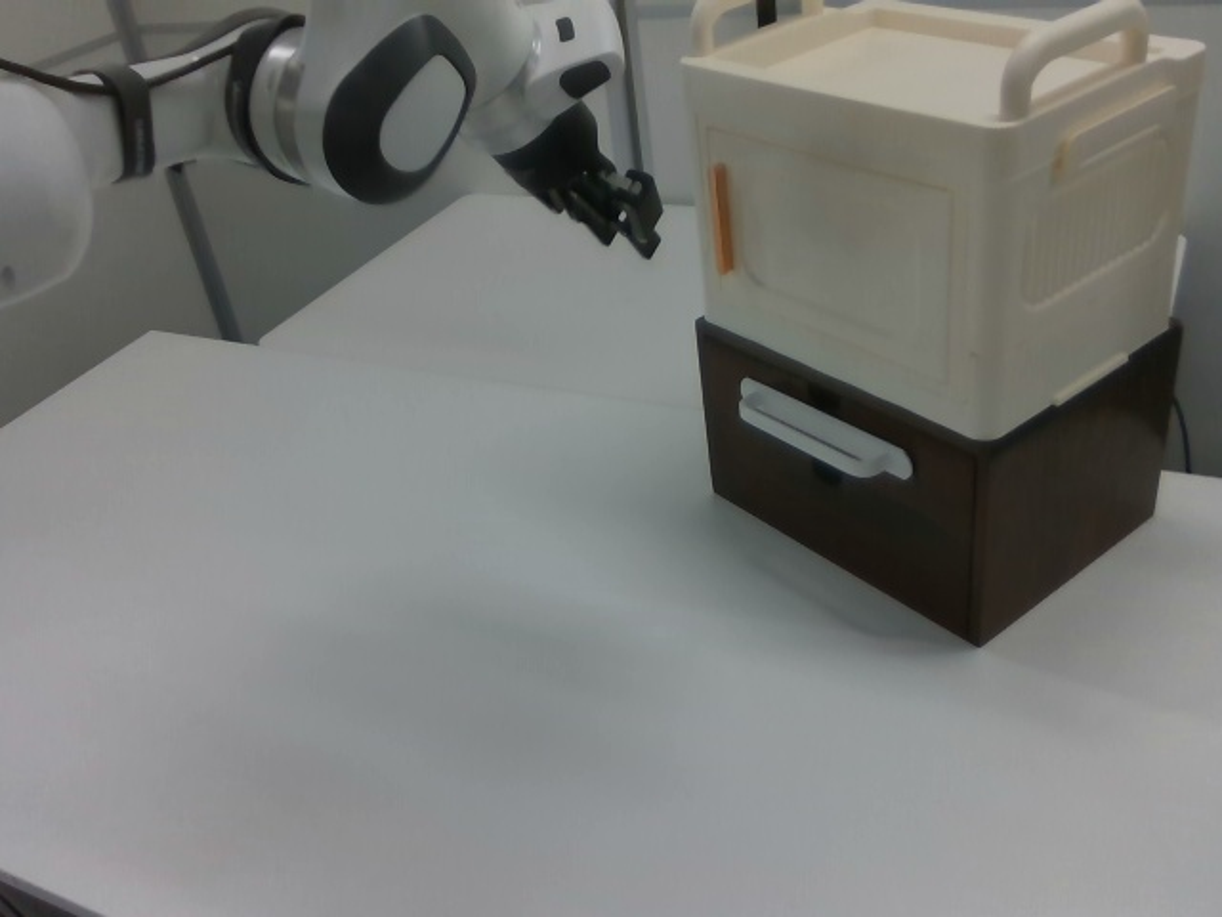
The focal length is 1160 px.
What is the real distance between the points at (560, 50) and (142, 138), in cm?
26.5
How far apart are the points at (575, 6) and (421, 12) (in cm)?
13.7
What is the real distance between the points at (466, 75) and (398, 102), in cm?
5.6
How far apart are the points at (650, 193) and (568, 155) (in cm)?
7.2
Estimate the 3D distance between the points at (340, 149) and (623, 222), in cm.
27.4
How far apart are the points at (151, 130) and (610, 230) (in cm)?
38.4
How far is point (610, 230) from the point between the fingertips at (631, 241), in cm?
2.2
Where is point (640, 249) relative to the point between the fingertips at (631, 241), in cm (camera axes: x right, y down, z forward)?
0.7, 1.2, -3.0
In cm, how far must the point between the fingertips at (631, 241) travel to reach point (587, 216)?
4.3
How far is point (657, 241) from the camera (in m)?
0.926
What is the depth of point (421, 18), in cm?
67.7
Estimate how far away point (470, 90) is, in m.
0.706
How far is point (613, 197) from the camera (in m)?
0.888
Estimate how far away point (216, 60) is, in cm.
71.8
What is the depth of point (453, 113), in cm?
69.9
